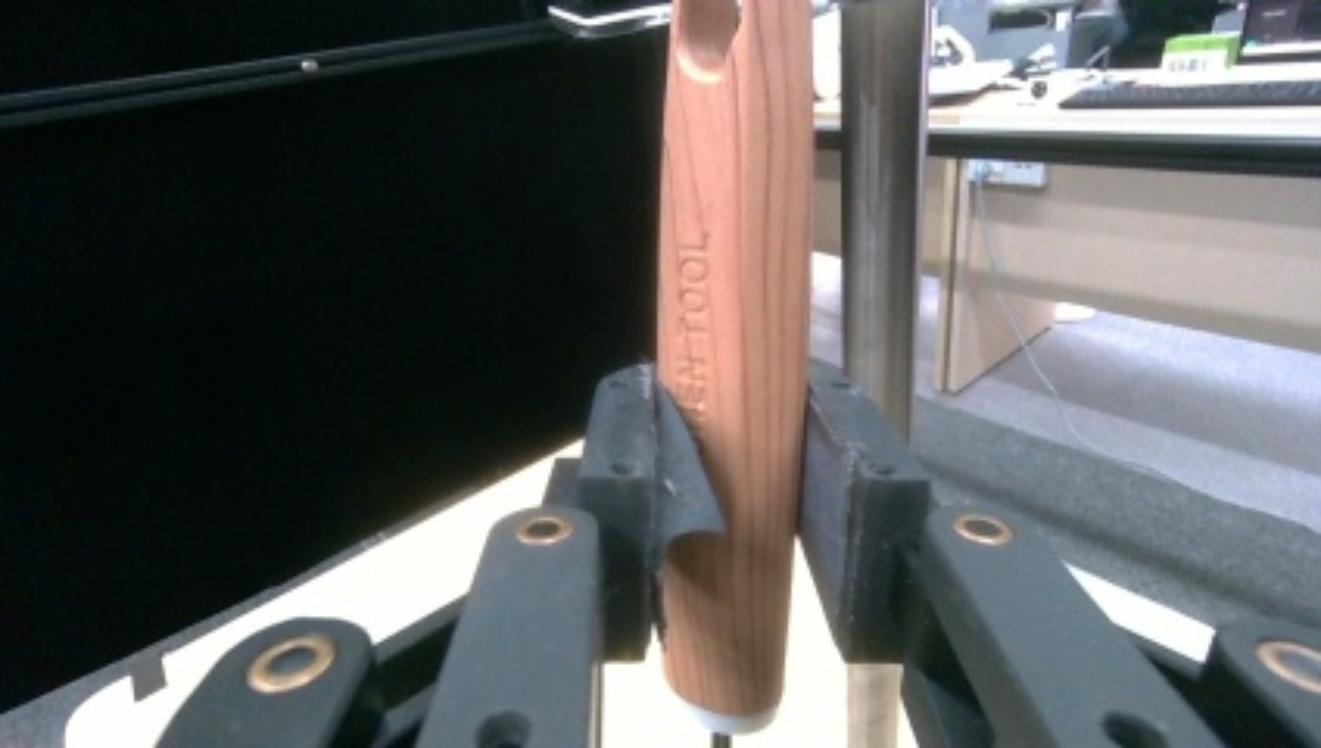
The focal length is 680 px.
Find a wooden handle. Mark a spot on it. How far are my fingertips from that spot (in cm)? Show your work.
Where the fingertips would meet: pixel (713, 413), depth ≈ 11.2 cm
Wooden handle: pixel (736, 172), depth ≈ 8.3 cm
Ahead = object depth - fingertip depth = 8.3 - 11.2 = -2.9 cm
Right of the fingertips ≈ 0.1 cm
Down from the fingertips ≈ -3.1 cm
Straight-line distance = √(ahead² + right² + down²) = √((-2.9)² + 0.1² + (-3.1)²) = 4.2 cm
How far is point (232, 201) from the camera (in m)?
0.895
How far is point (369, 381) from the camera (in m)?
1.024
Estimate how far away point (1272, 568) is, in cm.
145.6
